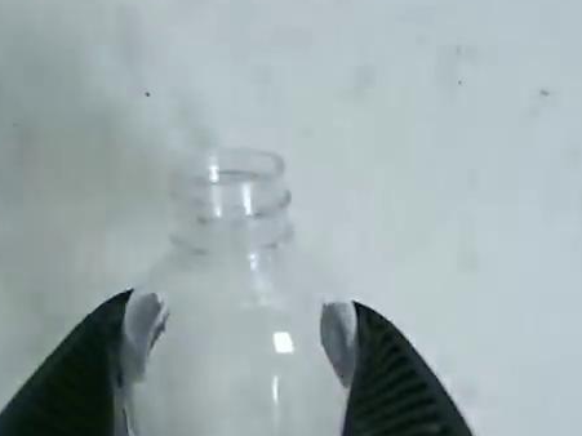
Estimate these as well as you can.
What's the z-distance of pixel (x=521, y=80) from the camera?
~7.3 in
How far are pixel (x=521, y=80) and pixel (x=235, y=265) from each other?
~4.1 in
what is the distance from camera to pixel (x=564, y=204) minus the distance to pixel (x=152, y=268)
~1.4 in
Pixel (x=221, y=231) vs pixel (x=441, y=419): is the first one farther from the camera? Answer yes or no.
Yes
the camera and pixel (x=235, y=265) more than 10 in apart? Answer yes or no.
No
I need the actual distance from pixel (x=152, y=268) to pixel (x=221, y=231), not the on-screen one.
~0.9 in
